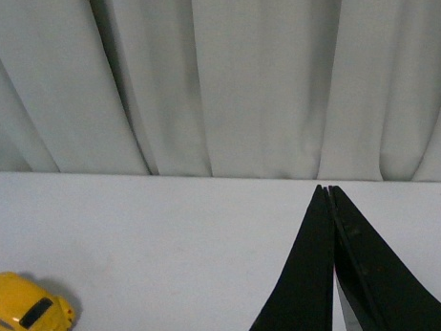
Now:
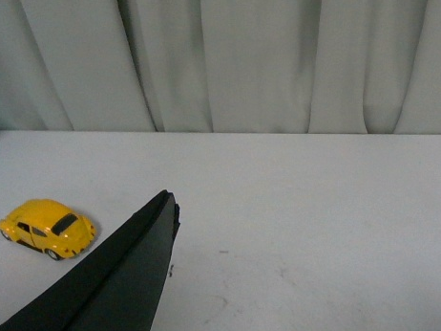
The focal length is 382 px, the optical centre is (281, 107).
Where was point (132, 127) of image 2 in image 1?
[123, 170]
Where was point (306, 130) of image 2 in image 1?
[315, 176]
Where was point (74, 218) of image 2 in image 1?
[49, 303]
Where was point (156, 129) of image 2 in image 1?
[149, 172]
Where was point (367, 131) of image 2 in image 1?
[383, 178]
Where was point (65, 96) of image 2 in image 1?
[48, 138]
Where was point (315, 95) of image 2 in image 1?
[326, 143]
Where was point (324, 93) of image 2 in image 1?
[336, 142]
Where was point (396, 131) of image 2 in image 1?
[415, 178]
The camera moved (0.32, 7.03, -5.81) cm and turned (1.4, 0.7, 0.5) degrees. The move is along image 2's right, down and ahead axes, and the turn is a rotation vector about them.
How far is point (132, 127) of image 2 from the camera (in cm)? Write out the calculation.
Match in image 1: (123, 170)
Lens distortion: small
With the camera's turn undone = (123, 170) rotated by (-1.4, -0.7, -0.5) degrees = (117, 181)
Disparity in y = 181 - 127 = 54 px
Pixels from centre = 181 - 107 = 74 px
Depth = (focal length * move down - pixels from centre * move ahead) / disparity = (382 * 7.03 - 74 * (-5.81)) / 54 = (2685.46 - (-429.94)) / 54 = 3115.4 / 54 = 57.7 cm
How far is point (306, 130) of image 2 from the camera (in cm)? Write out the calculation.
Match in image 1: (315, 176)
Lens distortion: small
With the camera's turn undone = (315, 176) rotated by (-1.4, -0.7, -0.5) degrees = (311, 185)
Disparity in y = 185 - 130 = 55 px
Pixels from centre = 185 - 107 = 78 px
Depth = (focal length * move down - pixels from centre * move ahead) / disparity = (382 * 7.03 - 78 * (-5.81)) / 55 = (2685.46 - (-453.18)) / 55 = 3138.64 / 55 = 57.1 cm
